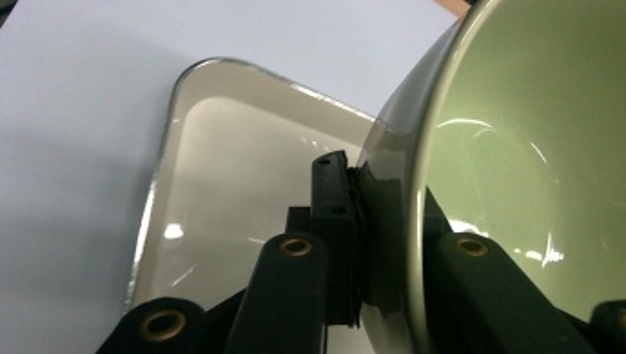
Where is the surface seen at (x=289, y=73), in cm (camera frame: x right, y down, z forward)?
(-1.3, -5.6, 21.4)

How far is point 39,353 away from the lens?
10.9 cm

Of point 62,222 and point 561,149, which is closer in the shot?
point 62,222

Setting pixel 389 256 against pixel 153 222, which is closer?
pixel 389 256

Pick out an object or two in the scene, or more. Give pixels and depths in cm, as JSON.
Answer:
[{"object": "white plate", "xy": [231, 162], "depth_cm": 16.8}]

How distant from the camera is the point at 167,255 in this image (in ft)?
0.449

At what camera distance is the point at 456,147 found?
14.8 centimetres

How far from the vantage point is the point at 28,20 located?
0.483 feet

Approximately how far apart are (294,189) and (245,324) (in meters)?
0.126

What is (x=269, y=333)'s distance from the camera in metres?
0.053

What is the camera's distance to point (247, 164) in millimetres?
173

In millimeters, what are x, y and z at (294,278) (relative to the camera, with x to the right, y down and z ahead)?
(-3, 17, 64)

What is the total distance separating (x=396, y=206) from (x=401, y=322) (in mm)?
21

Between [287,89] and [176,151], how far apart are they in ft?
0.194

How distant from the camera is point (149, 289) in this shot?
0.421 feet

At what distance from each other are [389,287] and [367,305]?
14mm

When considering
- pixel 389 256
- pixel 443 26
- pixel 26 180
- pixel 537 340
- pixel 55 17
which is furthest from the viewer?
pixel 443 26

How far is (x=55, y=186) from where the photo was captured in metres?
0.128
